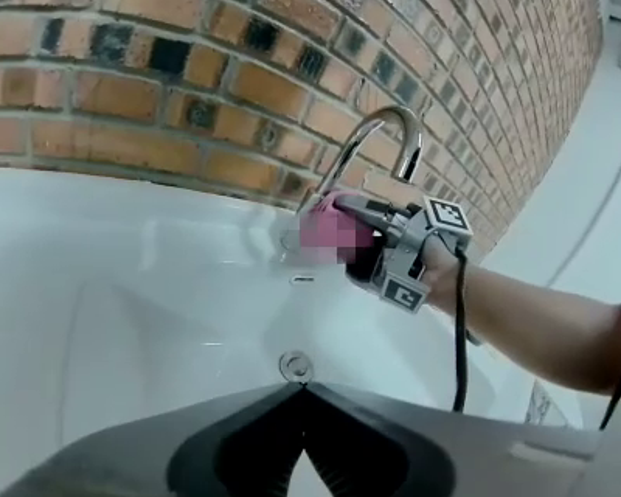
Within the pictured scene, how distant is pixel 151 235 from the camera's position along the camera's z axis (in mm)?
277

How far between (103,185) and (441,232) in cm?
45.2

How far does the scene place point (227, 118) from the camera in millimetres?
289

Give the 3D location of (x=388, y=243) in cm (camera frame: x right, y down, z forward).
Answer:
(10.8, -0.8, 31.5)

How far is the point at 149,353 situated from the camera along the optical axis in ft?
0.799

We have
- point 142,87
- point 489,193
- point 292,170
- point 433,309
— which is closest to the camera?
point 142,87

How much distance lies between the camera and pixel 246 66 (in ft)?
0.839

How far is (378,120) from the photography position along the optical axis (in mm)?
274

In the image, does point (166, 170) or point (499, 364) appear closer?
point (166, 170)

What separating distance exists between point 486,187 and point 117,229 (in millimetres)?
1021

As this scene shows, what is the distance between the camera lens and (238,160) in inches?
13.14

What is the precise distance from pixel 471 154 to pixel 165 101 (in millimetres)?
722

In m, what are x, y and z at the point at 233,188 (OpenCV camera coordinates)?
(-0.122, -0.097, 0.358)

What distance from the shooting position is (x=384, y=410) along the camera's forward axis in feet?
0.228

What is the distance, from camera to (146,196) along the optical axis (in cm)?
28.3

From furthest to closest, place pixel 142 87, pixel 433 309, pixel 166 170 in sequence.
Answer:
1. pixel 433 309
2. pixel 166 170
3. pixel 142 87

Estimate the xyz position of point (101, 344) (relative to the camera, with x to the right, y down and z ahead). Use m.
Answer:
(-0.248, 0.112, 0.205)

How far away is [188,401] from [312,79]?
18.89 inches

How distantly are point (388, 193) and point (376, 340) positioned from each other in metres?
0.337

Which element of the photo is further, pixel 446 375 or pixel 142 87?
pixel 446 375

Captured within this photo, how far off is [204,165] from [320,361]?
38.4 centimetres

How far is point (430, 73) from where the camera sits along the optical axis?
14.64 inches

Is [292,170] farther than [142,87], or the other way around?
[292,170]
